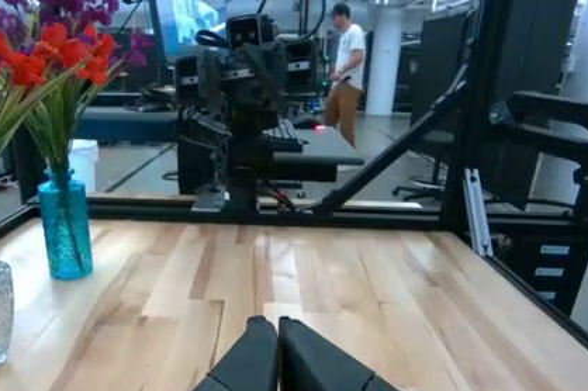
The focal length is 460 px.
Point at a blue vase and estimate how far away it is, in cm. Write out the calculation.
Pixel: (65, 208)
Edge pixels: (61, 188), (71, 279)
Span in pixels = √((71 - 61)² + (279 - 188)²) = 92 px
Physical span ≈ 11.3 cm
Depth = focal length × physical span / span in pixels = 460 × 11.3 / 92 = 56.5 cm
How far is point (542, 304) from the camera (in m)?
0.53
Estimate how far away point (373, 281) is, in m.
0.58
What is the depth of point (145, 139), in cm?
105.7
